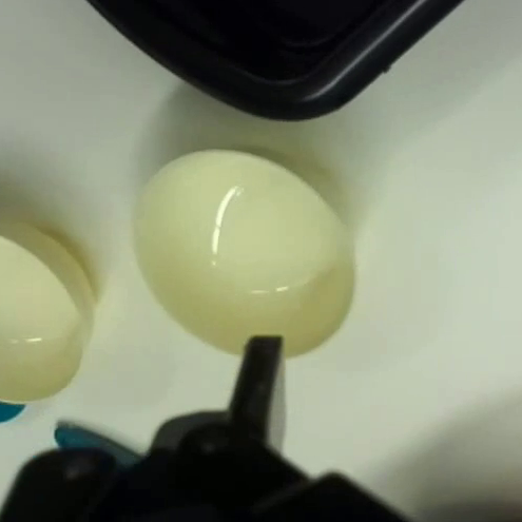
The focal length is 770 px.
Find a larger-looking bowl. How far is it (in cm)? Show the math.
Pixel: (242, 250)
Edges: (135, 248), (353, 257)
Size in pixels = √((353 − 135)² + (257 − 248)²) = 218 px
Actual size ≈ 7.9 cm
Depth = focal length × actual size ÷ size in pixels = 770 × 7.9 ÷ 218 = 27.9 cm
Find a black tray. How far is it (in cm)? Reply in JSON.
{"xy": [293, 81], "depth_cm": 23.5}
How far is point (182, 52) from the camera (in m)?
0.240
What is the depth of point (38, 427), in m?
0.403
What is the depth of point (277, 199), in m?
0.286
